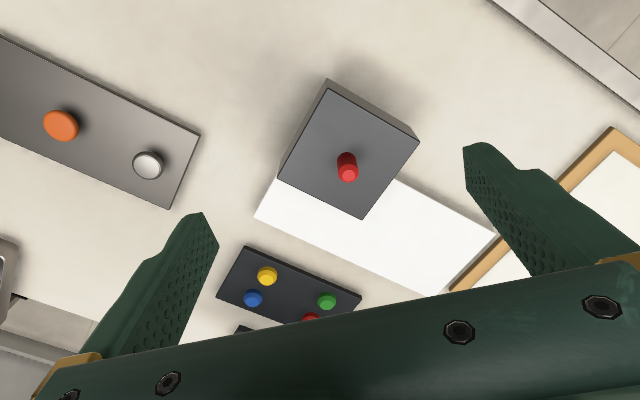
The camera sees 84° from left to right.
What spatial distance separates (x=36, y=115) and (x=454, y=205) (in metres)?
0.525

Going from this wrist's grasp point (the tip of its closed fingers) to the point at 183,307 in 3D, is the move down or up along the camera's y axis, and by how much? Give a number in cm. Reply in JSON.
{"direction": "down", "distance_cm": 3.7}

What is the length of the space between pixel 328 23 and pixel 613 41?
127.3 centimetres

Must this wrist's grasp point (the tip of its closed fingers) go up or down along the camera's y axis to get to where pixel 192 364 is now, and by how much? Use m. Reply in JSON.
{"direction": "down", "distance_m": 0.030}

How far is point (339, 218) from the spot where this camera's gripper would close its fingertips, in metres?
0.321

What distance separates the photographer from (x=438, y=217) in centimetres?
47.1

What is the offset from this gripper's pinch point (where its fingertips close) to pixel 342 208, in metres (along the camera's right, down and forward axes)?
(0.020, 0.009, 0.245)

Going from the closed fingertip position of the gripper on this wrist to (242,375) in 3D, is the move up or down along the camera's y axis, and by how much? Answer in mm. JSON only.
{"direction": "down", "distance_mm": 29}

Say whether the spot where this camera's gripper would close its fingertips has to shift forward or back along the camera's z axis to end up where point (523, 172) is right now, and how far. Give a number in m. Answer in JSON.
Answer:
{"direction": "back", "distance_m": 0.042}

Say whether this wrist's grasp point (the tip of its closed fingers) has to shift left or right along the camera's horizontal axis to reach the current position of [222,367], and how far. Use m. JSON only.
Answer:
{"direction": "left", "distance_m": 0.022}

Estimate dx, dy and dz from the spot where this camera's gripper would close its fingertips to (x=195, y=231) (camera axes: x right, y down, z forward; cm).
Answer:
(-5.5, 1.3, -0.8)

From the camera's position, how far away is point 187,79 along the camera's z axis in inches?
15.84

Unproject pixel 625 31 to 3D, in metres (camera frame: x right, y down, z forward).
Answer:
(0.982, -0.541, 1.145)

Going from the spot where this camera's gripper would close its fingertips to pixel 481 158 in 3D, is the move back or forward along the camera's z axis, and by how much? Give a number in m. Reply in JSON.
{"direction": "back", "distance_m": 0.025}

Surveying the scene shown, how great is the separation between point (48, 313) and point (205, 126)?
1.939m

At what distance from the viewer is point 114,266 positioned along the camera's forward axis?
537 mm

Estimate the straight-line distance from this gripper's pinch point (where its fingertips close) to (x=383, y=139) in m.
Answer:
0.222

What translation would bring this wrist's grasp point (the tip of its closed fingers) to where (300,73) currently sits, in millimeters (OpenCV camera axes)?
(-27, -142, 246)

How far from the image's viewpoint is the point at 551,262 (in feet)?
0.287

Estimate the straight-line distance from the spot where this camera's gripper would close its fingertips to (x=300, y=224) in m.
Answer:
0.327
